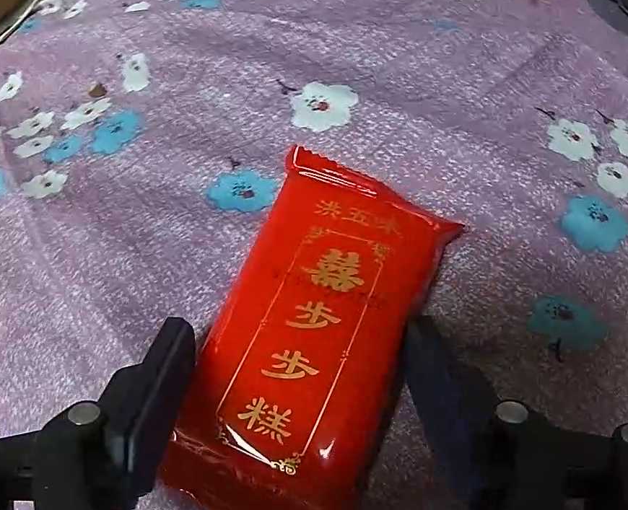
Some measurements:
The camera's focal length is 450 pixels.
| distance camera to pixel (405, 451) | 11.2 centimetres |
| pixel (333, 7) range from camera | 21.1 centimetres |
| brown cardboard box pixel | Not in frame |
